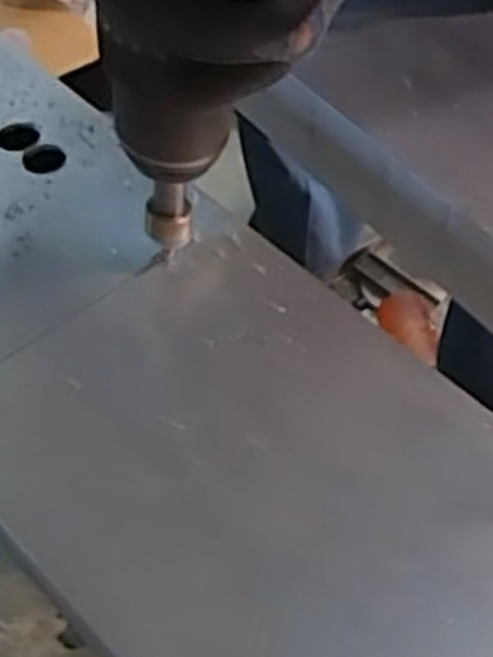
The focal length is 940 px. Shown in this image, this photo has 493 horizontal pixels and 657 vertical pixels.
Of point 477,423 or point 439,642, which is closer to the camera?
point 439,642

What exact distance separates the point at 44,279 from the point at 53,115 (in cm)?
10.2

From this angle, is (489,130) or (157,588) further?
(489,130)

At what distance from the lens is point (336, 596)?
28.7 cm

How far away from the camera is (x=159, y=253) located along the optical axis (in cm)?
38.3

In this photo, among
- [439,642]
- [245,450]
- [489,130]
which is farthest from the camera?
[489,130]

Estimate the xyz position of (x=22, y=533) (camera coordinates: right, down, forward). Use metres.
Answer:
(-0.072, 0.066, 0.301)

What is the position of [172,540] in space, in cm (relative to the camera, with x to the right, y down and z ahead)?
(-2.3, 6.7, 29.2)

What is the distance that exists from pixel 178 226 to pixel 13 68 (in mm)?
157

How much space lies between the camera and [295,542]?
29.8cm

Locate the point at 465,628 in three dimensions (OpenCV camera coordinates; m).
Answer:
(0.068, 0.093, 0.278)

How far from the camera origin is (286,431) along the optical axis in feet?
1.06

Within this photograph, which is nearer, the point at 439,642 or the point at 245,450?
the point at 439,642

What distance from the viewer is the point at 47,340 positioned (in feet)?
1.17

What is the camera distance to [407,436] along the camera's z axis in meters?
0.32

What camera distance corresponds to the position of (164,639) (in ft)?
0.90

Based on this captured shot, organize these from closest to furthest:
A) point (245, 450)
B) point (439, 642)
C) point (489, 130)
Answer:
point (439, 642) → point (245, 450) → point (489, 130)

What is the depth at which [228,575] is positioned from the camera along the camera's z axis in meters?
0.29

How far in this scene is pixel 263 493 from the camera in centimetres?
30.7

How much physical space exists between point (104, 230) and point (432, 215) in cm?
13.8

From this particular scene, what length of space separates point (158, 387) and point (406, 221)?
150 millimetres

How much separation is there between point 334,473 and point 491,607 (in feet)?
0.23
